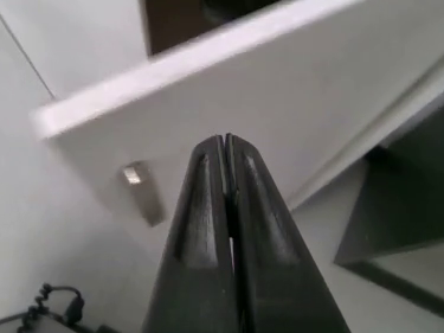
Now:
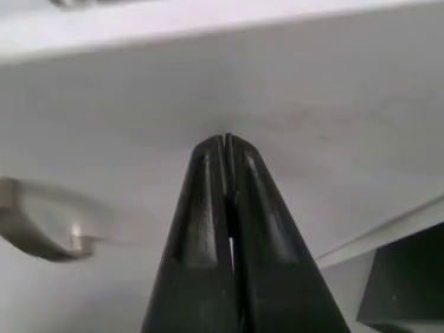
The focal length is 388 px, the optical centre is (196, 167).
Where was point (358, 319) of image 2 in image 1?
[335, 261]
